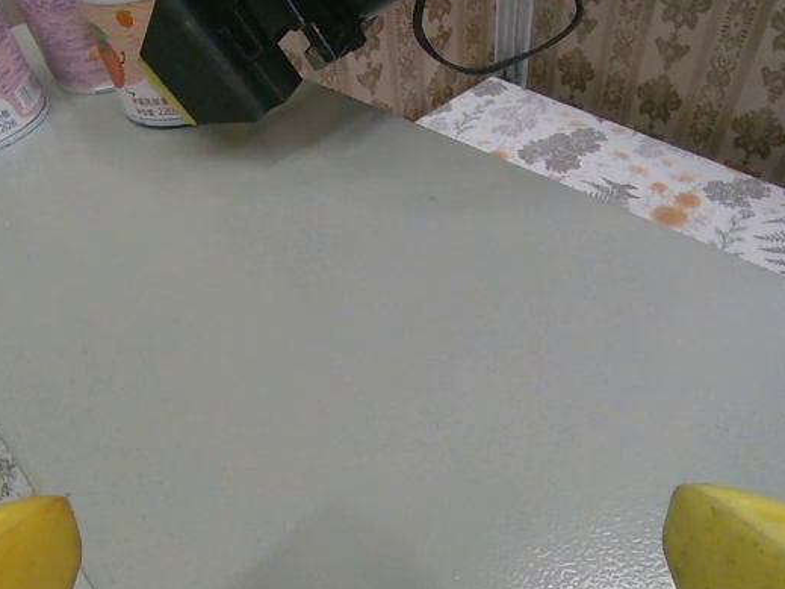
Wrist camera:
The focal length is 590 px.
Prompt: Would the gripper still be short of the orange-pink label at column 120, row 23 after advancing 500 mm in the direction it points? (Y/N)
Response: N

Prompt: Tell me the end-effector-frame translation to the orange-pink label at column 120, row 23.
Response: left by 10.7 cm / up by 7.1 cm / forward by 21.2 cm

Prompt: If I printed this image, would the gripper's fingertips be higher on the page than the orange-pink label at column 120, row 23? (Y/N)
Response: N

